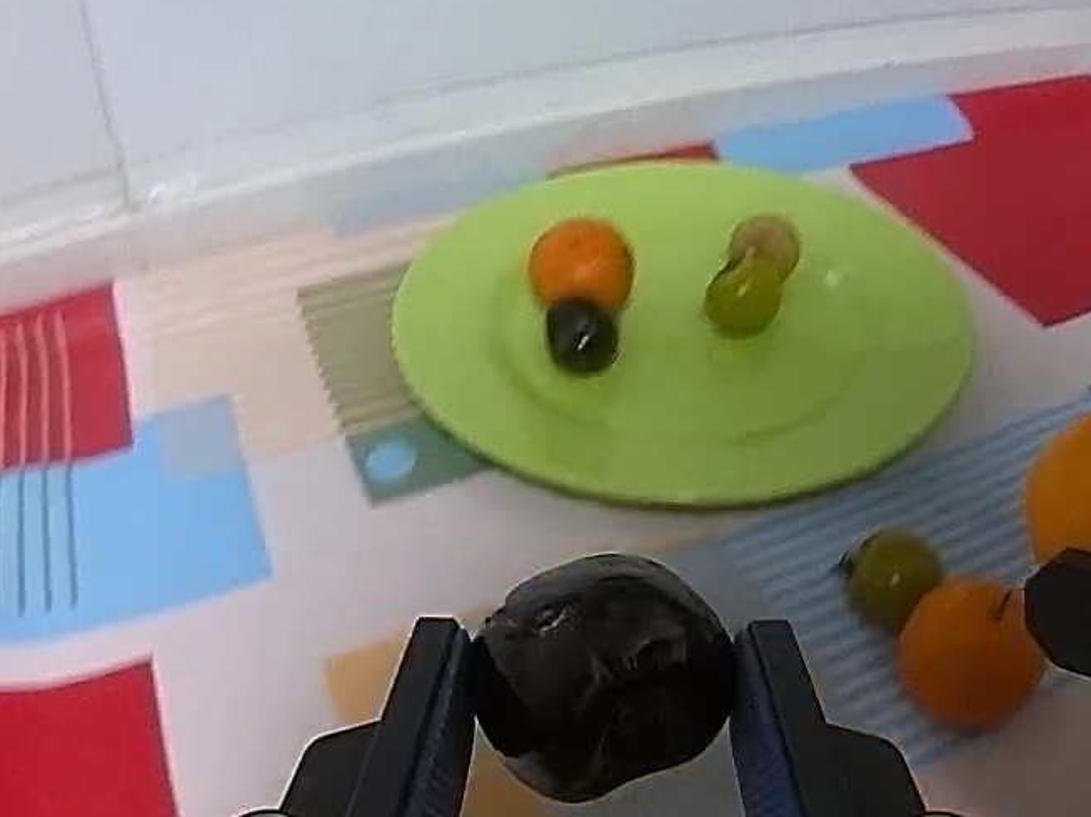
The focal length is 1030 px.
Prompt: Versus the dark fruit at x=608, y=667, is the green fruit at x=884, y=569 further right or further left in the image?
Response: right

Prompt: To get the dark fruit at x=608, y=667 over to the green fruit at x=884, y=569, would it have to move closer to the camera or farther from the camera?
Response: farther

Prompt: The gripper's maximum opening is 7 cm. Is the dark fruit at x=608, y=667 narrow enough to go between the fingers?
Response: yep

